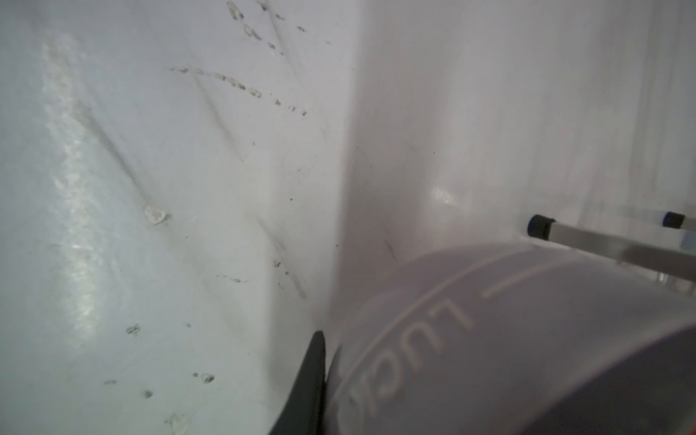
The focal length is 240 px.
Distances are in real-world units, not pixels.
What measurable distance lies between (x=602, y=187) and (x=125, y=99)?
31.6cm

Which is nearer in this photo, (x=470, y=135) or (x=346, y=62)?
(x=346, y=62)

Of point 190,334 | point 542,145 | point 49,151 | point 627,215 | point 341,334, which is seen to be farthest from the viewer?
point 627,215

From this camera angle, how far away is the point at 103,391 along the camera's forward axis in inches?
3.90

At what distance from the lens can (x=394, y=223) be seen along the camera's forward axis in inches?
5.25

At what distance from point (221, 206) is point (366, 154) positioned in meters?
0.069

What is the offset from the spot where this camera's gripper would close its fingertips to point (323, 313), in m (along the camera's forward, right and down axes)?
(0.035, -0.007, 0.003)

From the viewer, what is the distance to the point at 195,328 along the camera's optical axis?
0.351ft

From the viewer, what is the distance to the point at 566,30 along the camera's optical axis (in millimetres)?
149

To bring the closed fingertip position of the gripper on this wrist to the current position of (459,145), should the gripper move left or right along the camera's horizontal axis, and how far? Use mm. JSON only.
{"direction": "right", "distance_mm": 70}

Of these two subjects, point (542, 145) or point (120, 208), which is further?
point (542, 145)

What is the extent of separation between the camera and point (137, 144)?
8.6 cm

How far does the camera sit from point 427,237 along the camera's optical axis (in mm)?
145

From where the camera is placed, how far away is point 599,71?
0.554ft

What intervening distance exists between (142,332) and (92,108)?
8.1cm

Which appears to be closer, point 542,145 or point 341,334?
point 341,334

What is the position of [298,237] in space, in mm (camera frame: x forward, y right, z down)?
(115, -19, 14)

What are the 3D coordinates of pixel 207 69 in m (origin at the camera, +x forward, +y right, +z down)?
(0.088, -0.048, -0.046)

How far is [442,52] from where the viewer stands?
121 millimetres

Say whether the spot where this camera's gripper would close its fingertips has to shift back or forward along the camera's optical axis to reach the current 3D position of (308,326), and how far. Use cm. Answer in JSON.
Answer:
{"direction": "forward", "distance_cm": 3.3}

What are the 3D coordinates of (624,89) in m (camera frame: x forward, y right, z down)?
(0.183, 0.216, -0.082)

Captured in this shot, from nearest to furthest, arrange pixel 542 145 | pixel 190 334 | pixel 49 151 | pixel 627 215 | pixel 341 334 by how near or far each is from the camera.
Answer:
pixel 49 151
pixel 190 334
pixel 341 334
pixel 542 145
pixel 627 215

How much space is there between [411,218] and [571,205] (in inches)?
6.00

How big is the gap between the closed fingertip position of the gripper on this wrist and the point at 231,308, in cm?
5.1

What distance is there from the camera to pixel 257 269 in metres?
0.111

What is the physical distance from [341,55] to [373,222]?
0.244 feet

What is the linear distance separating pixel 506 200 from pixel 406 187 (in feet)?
0.268
